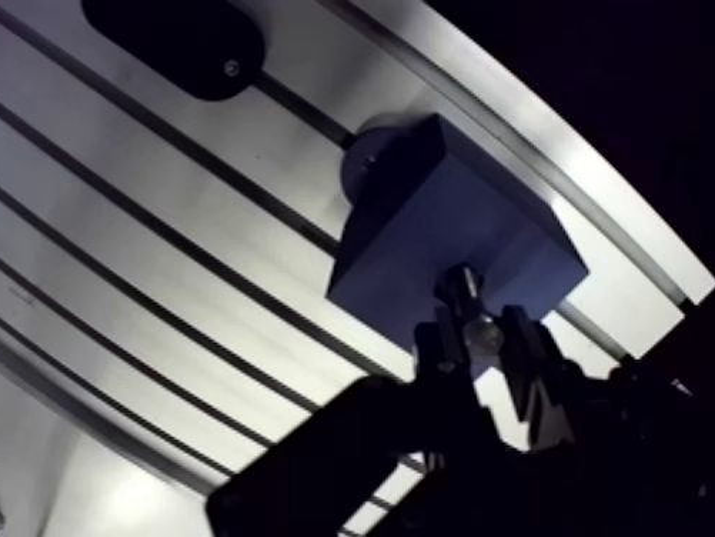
For this image, determine the depth of the blue block near (416, 229). Roughly is fine.

20 cm

Work out how far the bolt near (461, 290) is from the camera's viewpoint. Roughly is fine.

19 cm

please estimate depth for point (9, 476)
Roughly is fine.

41 cm

